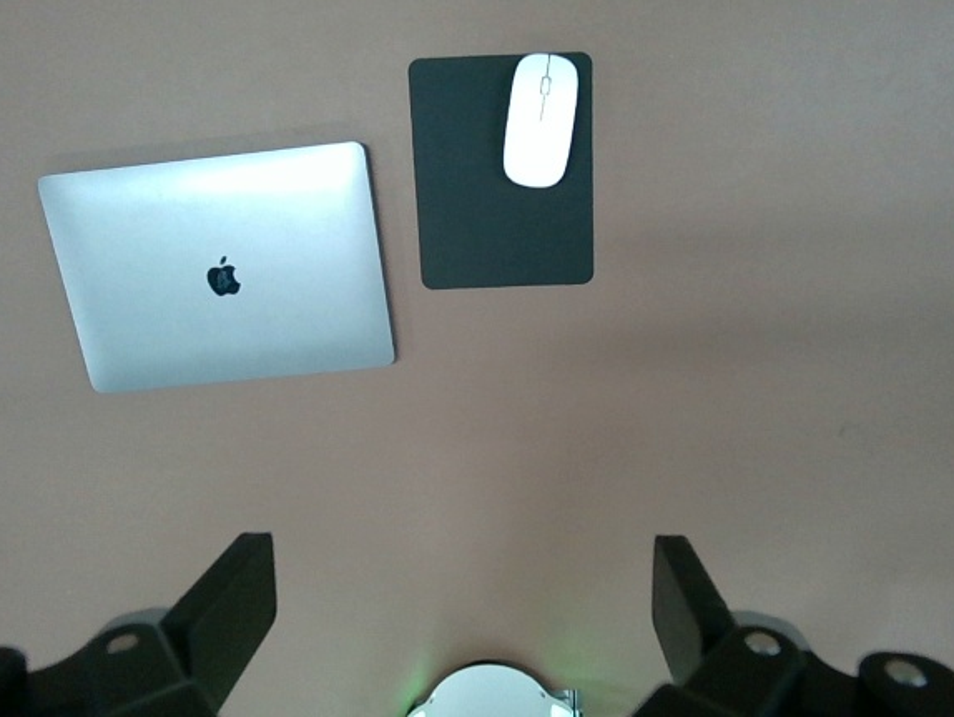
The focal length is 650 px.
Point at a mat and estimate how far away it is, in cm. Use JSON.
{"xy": [499, 200], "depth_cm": 59.9}
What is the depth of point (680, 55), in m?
0.573
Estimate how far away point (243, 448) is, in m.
0.657
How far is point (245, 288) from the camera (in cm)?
61.2
